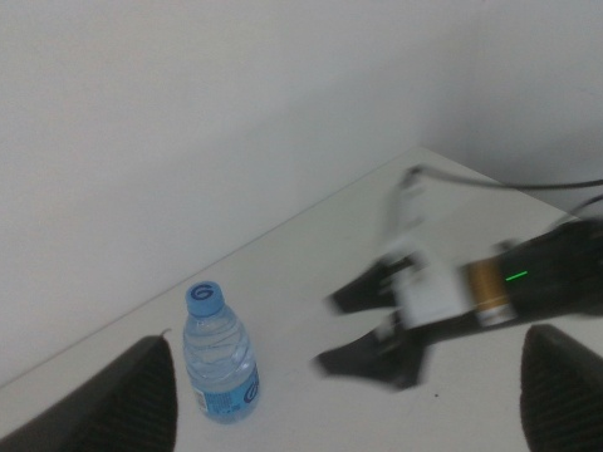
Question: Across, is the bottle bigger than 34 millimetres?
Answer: yep

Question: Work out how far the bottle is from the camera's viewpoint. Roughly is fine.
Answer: 504 millimetres

